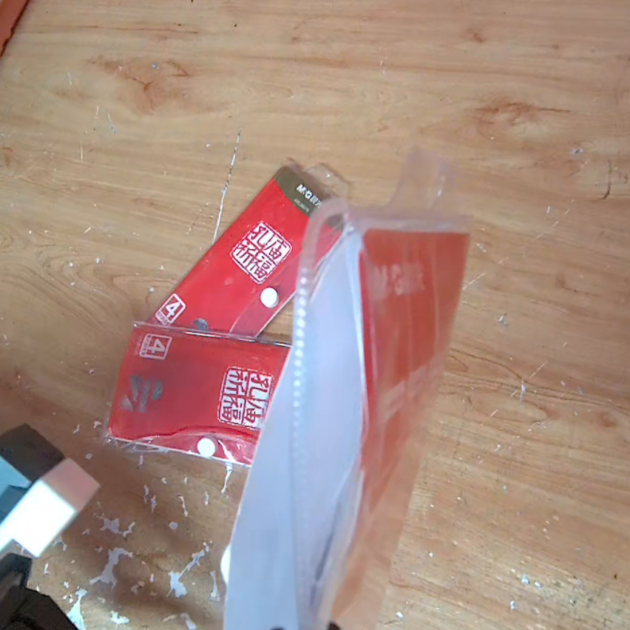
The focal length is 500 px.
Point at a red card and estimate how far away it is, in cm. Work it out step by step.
Location: (194, 392)
Edge pixels: (186, 451), (209, 334)
Apparent size = sqrt((209 - 186)**2 + (451 - 334)**2) = 119 px
Physical size ~ 7.9 cm
Distance from the camera = focal length * physical size / apparent size = 500 * 7.9 / 119 = 33.2 cm
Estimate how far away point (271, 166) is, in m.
0.400
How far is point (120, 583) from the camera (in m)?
0.342
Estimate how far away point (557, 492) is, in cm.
28.1
